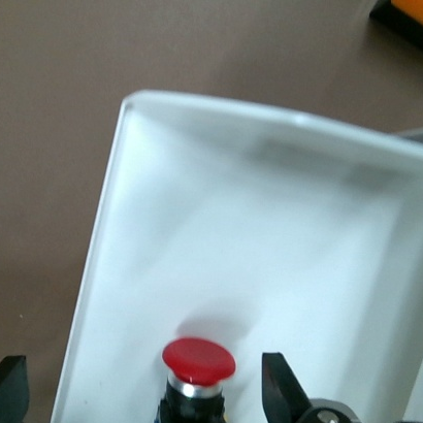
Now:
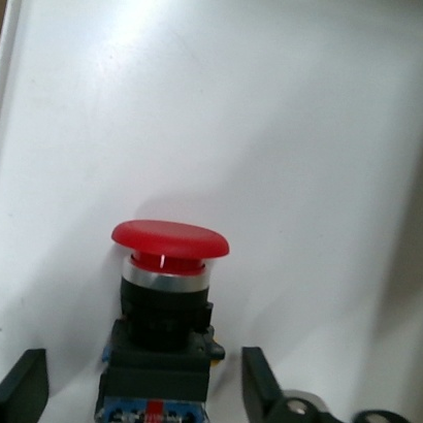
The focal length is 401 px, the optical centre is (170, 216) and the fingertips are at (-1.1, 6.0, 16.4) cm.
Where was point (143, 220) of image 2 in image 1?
[182, 340]
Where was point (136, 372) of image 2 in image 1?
out of view
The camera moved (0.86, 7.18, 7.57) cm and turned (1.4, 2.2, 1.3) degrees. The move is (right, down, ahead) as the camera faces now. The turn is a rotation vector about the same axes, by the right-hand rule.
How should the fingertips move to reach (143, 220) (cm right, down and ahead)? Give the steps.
In image 1: (182, 340)
Lens distortion: small
Corrected for the turn = (182, 340) rotated by (-1.4, -2.2, -1.3) degrees = (170, 351)
Disparity in y = 351 - 220 = 131 px
Pixels from centre = 351 - 216 = 135 px
Depth = (focal length × move down - pixels from centre × move ahead) / disparity = (401 × 7.18 - 135 × 7.57) / 131 = (2879.18 - 1021.95) / 131 = 1857.23 / 131 = 14.2 cm
Right of the camera = (x - centre x) × depth / focal length = (143 - 170) × 14.2 / 401 = -1.0 cm
Down from the camera = (y - centre y) × depth / focal length = (220 - 216) × 14.2 / 401 = 0.1 cm
Offset = (right, down, depth) - fingertips = (-1.0, 0.1, 14.2) - (-1.1, 6.0, 16.4) = (0.1, -5.9, -2.2) cm
Between the fingers? no
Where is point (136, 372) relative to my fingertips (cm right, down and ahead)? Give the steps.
In image 1: out of view, so can't triangulate
Depth by eye ≈ 12.0 cm
Right of the camera = (x - centre x) × depth / focal length = (136 - 170) × 12.0 / 401 = -1.0 cm
Down from the camera = (y - centre y) × depth / focal length = (372 - 216) × 12.0 / 401 = 4.7 cm
Offset = (right, down, depth) - fingertips = (-1.0, 4.7, 12.0) - (-1.1, 6.0, 16.4) = (0.1, -1.3, -4.4) cm
Between the fingers? maybe
